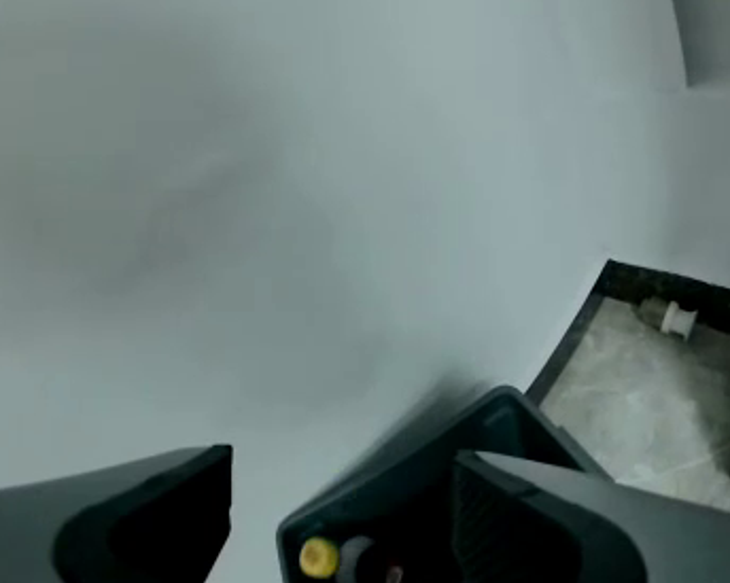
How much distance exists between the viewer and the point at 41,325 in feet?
0.425

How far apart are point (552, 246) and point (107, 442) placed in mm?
502

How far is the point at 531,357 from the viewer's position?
1.400ft

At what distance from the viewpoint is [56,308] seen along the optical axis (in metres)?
0.133

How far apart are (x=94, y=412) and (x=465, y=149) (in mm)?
350

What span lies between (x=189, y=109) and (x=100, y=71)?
0.182ft

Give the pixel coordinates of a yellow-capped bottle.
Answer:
(374,571)

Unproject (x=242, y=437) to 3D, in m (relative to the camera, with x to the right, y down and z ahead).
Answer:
(-0.090, 0.110, 0.215)

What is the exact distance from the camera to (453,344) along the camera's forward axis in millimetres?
320

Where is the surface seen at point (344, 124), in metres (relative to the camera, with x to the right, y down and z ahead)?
(-0.013, -0.115, 0.205)

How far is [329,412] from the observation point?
254mm

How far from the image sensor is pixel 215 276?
0.600ft

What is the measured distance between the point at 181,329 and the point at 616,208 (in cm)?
61.6

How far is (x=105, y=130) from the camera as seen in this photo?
130 millimetres

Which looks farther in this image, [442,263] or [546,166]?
[546,166]

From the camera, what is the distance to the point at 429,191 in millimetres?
259

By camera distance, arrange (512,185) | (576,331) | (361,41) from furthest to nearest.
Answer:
(576,331) → (512,185) → (361,41)
